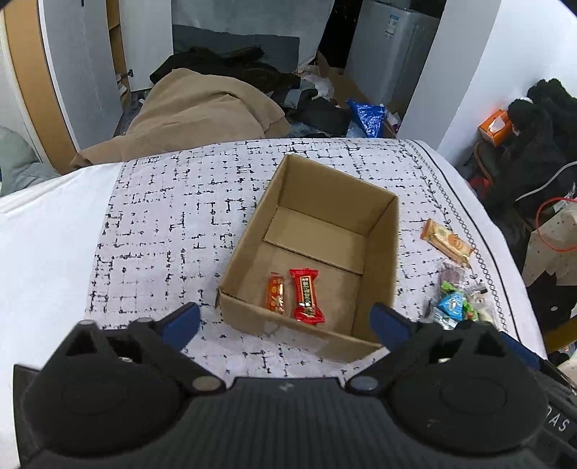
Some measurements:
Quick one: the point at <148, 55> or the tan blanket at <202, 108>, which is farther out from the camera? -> The point at <148, 55>
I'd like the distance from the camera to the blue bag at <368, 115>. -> 1.090 m
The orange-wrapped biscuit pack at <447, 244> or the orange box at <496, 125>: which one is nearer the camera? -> The orange-wrapped biscuit pack
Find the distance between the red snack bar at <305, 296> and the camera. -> 0.308 m
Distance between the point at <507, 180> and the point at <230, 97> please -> 0.912 m
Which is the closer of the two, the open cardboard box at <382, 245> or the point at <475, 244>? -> The open cardboard box at <382, 245>
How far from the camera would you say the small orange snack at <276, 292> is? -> 0.299 m
